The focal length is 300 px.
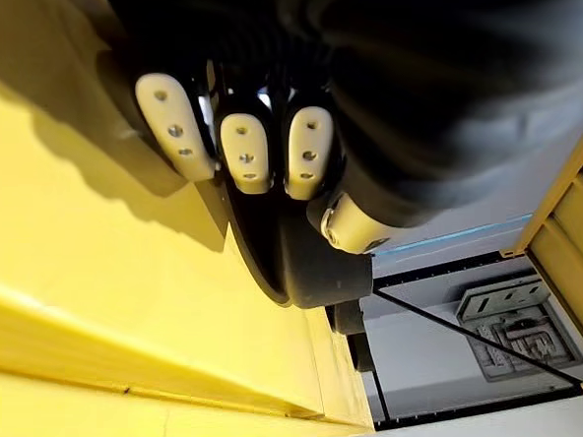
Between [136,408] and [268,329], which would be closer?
[136,408]

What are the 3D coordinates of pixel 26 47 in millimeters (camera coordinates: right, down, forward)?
(-55, -35, 62)

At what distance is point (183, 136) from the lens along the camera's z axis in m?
0.090

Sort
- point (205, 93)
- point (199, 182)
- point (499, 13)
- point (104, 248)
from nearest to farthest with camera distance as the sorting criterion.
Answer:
1. point (499, 13)
2. point (104, 248)
3. point (205, 93)
4. point (199, 182)

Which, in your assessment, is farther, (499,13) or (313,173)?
(313,173)

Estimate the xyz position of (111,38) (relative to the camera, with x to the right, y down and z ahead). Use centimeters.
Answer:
(-4.9, -4.9, 8.3)

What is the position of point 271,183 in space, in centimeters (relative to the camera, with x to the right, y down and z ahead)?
(-0.7, -1.3, 10.7)

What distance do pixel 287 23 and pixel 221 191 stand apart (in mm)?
94

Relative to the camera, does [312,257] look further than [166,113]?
Yes

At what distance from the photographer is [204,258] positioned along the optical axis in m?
0.108

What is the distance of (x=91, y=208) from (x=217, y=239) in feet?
0.203

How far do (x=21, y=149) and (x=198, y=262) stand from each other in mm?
57

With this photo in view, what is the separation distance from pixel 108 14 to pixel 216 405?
12.8cm

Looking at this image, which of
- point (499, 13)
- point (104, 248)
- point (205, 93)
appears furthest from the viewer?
point (205, 93)

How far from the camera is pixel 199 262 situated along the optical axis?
4.07 inches

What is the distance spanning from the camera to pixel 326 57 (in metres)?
0.075

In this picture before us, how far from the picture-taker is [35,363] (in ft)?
0.176

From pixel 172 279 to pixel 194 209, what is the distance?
0.036 meters

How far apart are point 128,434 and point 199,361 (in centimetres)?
2.3

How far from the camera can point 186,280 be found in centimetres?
9.1

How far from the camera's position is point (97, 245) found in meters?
0.063

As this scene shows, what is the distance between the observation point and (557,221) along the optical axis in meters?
0.931

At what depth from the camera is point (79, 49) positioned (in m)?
0.075
